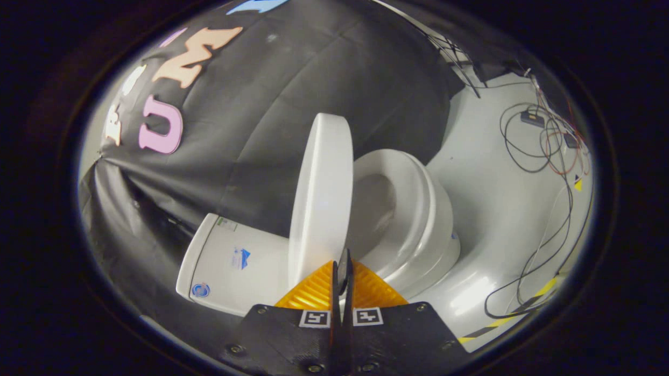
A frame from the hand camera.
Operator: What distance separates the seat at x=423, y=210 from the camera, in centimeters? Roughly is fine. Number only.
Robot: 21
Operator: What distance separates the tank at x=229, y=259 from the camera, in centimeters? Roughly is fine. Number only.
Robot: 37
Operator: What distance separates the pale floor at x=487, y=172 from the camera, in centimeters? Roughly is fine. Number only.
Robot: 42
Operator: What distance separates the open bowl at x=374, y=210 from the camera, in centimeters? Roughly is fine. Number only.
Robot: 39
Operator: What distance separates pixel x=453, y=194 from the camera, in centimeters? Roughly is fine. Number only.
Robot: 51
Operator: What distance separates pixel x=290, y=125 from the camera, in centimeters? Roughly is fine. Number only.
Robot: 58
